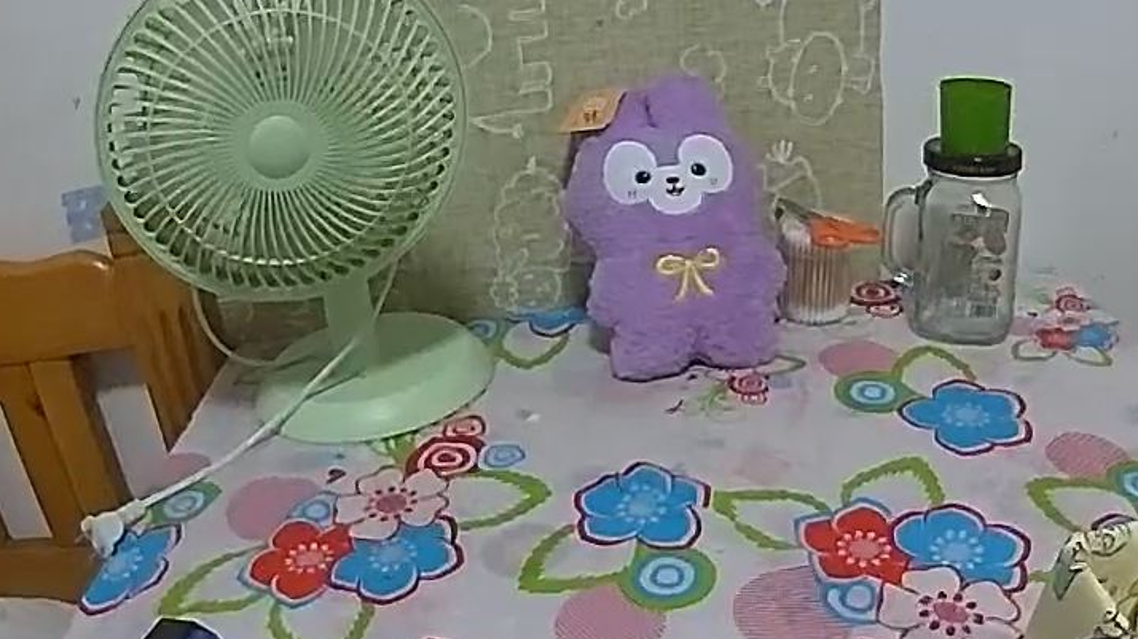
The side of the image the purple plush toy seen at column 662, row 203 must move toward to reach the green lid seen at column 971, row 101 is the right.
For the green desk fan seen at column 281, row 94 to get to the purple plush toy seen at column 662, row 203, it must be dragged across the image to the right.
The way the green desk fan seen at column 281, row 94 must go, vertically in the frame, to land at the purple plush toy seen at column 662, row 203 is down.
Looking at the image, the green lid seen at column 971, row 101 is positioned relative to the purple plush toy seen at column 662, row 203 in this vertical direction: up.
